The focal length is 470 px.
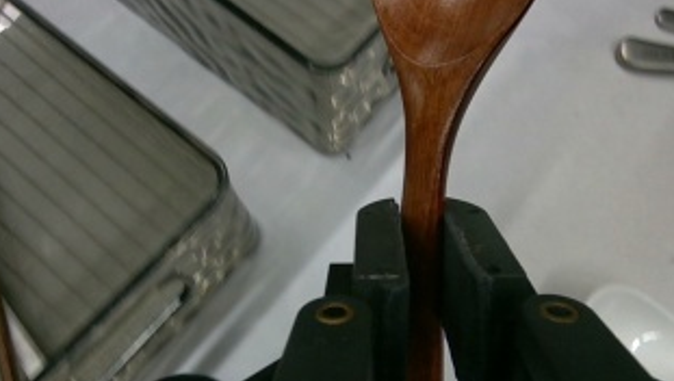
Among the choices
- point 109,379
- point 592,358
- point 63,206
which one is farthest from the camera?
point 63,206

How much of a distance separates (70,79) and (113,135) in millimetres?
37

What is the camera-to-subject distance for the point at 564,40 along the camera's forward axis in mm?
244

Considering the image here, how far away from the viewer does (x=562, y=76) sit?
0.237 m

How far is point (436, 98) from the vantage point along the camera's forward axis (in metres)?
0.089

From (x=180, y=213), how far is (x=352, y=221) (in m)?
0.076

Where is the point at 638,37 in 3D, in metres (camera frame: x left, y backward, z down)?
(-0.164, -0.244, -0.084)

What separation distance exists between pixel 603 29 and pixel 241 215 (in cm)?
21.7

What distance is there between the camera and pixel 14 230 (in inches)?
8.46

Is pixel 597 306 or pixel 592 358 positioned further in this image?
pixel 597 306

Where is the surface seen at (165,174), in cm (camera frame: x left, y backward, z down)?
(7.7, -22.2, -0.7)

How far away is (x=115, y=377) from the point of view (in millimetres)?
174

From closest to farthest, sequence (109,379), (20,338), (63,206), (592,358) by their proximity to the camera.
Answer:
(592,358), (109,379), (20,338), (63,206)

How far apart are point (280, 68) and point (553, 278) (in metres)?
0.150

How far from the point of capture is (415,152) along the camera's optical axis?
92 millimetres

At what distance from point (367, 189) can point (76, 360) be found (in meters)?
0.131

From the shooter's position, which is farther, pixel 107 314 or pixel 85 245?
pixel 85 245

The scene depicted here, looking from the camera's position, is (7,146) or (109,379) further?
(7,146)

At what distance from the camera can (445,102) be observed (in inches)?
3.46

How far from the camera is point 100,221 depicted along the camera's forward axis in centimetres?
21.6

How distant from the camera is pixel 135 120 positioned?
0.753 ft

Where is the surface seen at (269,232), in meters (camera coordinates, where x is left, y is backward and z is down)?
(0.030, -0.215, 0.019)

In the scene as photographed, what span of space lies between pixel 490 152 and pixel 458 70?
149 mm
